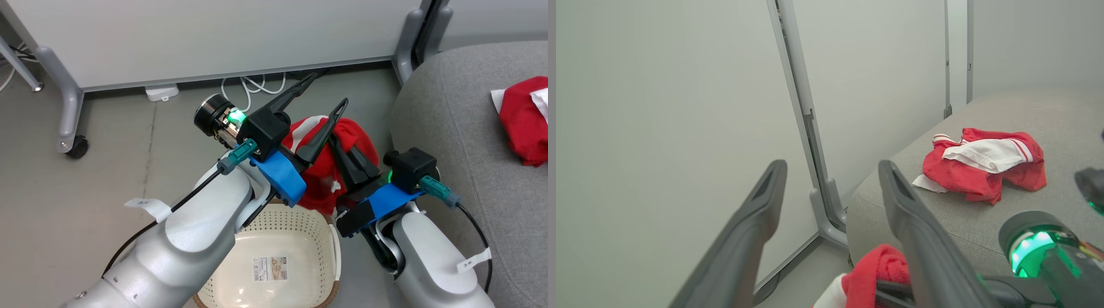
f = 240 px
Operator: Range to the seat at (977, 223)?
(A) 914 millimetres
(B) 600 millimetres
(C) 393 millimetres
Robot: (C)
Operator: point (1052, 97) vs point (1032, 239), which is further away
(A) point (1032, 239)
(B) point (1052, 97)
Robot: (B)
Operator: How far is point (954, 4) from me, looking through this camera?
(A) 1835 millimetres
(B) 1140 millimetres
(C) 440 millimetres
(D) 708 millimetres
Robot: (B)
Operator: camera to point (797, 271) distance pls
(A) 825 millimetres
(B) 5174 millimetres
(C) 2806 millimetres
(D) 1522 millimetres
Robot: (A)
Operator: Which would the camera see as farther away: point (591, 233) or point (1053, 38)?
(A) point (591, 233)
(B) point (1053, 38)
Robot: (B)
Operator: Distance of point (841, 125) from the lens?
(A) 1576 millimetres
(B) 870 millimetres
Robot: (B)
